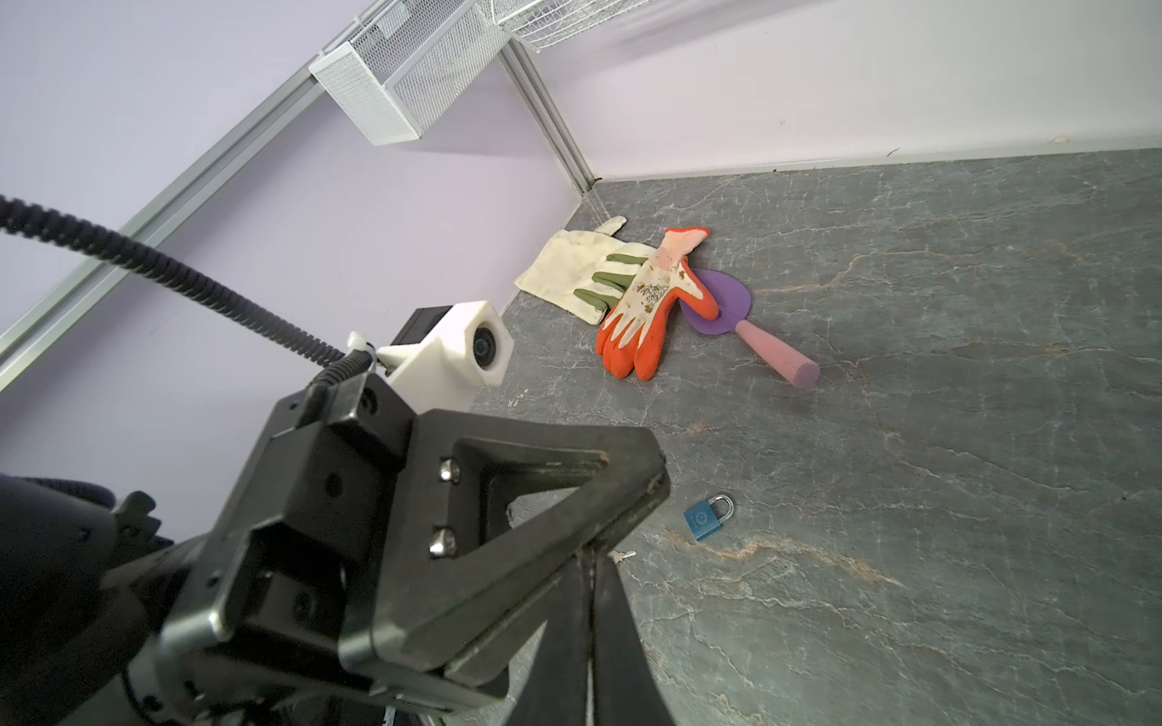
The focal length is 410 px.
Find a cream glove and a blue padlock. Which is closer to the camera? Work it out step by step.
Cream glove: at (575, 270), depth: about 65.6 cm
Blue padlock: at (699, 521), depth: about 35.3 cm
Depths: 35.3 < 65.6
Answer: blue padlock
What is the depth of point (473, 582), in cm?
9.8
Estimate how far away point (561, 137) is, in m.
0.778
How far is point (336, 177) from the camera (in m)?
0.556
